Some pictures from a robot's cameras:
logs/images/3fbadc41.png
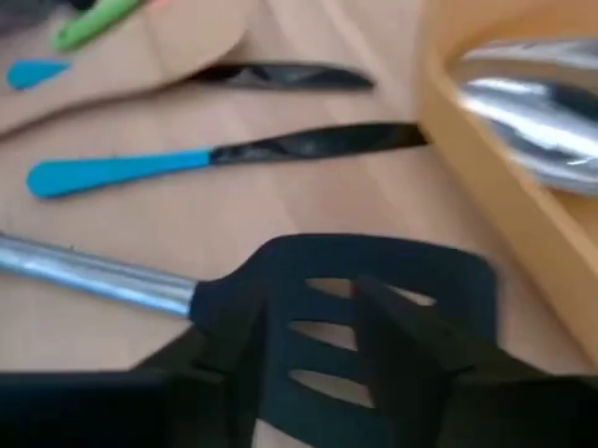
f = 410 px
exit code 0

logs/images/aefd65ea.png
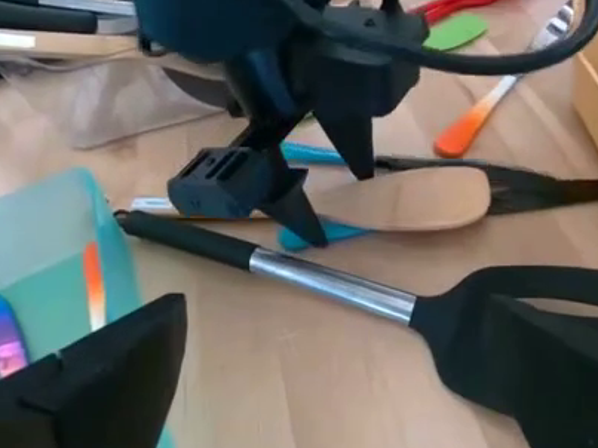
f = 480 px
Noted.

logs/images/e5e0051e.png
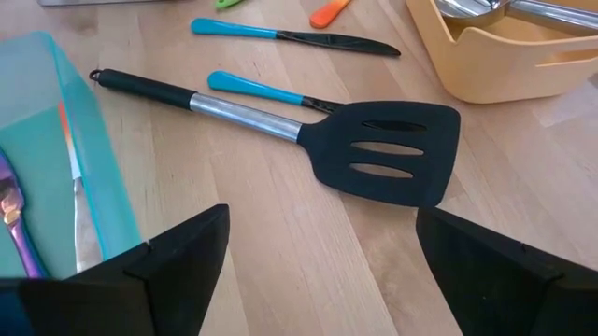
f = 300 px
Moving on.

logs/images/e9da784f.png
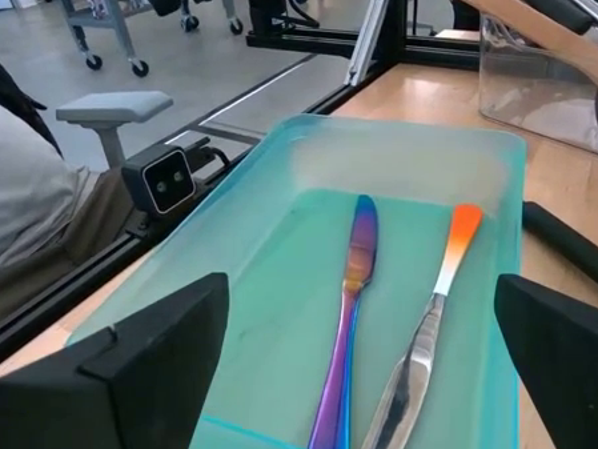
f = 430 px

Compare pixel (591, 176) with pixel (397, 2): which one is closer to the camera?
pixel (591, 176)
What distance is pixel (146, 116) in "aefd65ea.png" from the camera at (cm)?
43.9
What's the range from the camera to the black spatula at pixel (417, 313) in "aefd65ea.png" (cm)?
27.2
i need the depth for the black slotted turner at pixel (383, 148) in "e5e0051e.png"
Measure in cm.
24.7
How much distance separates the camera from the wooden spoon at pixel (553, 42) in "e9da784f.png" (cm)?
35.9
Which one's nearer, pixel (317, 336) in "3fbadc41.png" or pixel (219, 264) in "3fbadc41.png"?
pixel (317, 336) in "3fbadc41.png"
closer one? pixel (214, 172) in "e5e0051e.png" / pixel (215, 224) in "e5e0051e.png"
pixel (215, 224) in "e5e0051e.png"
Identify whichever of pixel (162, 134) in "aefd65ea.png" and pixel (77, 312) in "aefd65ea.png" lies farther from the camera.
pixel (162, 134) in "aefd65ea.png"
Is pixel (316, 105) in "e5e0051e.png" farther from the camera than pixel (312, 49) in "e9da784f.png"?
No.
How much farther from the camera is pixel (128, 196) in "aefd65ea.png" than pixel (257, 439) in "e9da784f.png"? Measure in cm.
18.1
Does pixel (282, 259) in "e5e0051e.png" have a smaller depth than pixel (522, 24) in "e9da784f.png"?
Yes.
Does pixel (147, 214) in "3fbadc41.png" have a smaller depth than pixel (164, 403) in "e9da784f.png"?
No.
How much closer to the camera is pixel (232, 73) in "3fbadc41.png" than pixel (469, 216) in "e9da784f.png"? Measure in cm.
7.8
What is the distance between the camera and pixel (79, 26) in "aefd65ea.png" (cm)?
35.6
